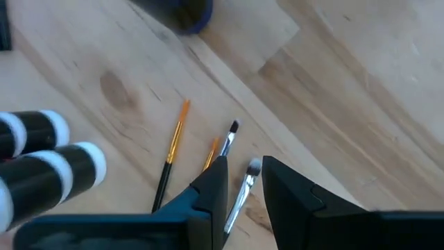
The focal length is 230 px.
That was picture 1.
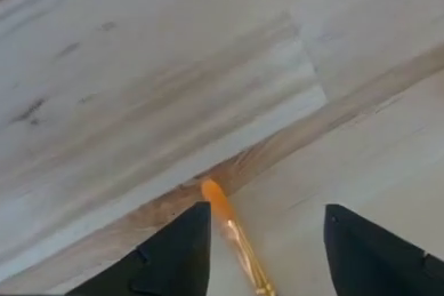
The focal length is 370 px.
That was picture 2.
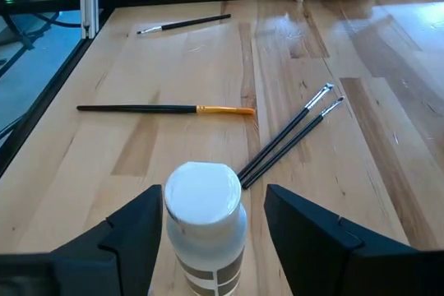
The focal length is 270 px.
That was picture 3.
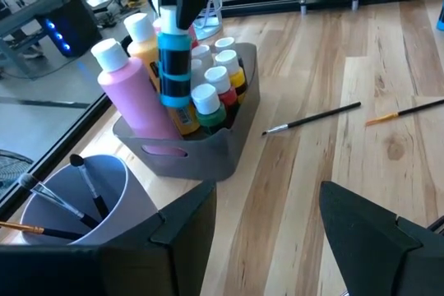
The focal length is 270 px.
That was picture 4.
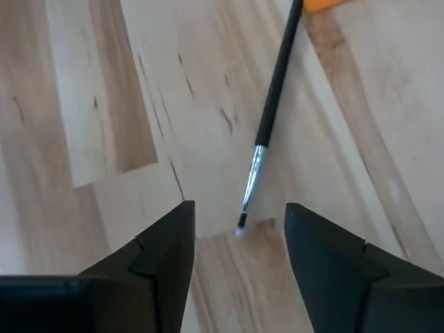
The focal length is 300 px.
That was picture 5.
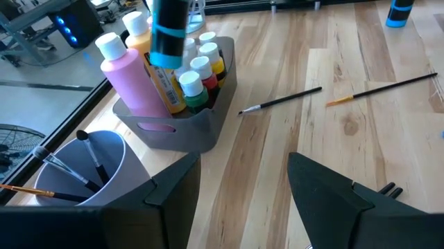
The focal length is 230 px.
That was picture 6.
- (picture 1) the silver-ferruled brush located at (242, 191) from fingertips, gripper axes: 0.0 in to the left, 1.3 in down, 0.9 in forward.
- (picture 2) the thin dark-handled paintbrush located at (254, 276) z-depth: 6.0 in.
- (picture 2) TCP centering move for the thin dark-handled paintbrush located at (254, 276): 0.0 in to the left, 1.6 in down.
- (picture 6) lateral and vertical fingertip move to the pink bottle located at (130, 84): 4.9 in to the left, 0.4 in up.
